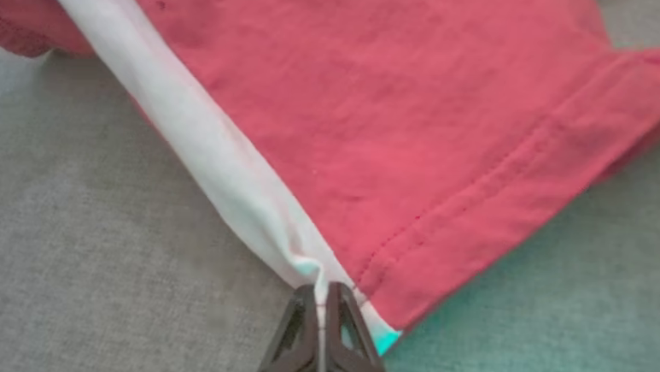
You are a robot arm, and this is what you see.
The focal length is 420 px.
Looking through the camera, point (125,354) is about 99 millimetres away.
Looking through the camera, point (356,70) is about 128 millimetres away.
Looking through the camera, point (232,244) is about 117 millimetres away.
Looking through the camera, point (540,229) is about 110 millimetres away.
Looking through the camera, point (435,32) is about 130 millimetres away.
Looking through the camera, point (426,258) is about 97 millimetres away.
